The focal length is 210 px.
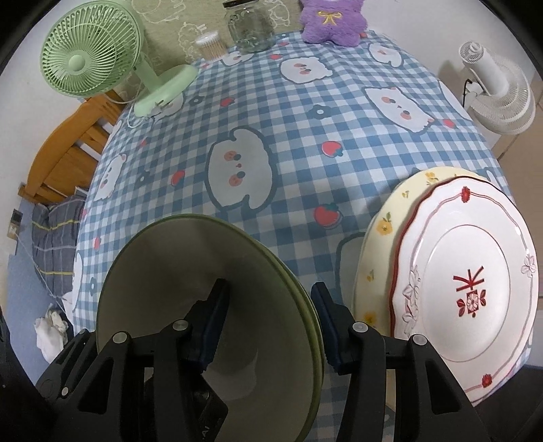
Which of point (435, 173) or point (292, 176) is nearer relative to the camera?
point (435, 173)

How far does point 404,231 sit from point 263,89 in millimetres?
274

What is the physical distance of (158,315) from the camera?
120 millimetres

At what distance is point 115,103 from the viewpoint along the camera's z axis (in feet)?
1.26

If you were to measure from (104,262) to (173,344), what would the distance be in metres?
0.27

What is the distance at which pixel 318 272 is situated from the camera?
6.58 inches

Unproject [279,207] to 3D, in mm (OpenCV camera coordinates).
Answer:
(9, -24, 193)

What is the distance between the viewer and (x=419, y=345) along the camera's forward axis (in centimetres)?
5.8

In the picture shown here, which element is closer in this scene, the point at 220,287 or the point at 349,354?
the point at 349,354

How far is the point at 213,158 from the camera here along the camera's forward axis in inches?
9.15

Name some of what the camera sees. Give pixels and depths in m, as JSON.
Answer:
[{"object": "checked tablecloth", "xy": [292, 112], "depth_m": 0.230}, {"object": "cream plate", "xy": [384, 235], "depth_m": 0.124}]

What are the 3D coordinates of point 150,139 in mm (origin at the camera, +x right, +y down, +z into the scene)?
(-205, -160, 288)

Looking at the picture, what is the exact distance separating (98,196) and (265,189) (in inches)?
12.66

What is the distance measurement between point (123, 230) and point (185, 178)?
0.12m

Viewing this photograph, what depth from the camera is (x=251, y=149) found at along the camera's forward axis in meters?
0.22

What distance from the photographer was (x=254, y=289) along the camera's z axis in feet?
0.34

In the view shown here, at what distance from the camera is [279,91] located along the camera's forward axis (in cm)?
25.0

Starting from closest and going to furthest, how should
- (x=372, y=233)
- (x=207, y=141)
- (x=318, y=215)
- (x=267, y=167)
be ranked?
(x=372, y=233)
(x=318, y=215)
(x=267, y=167)
(x=207, y=141)
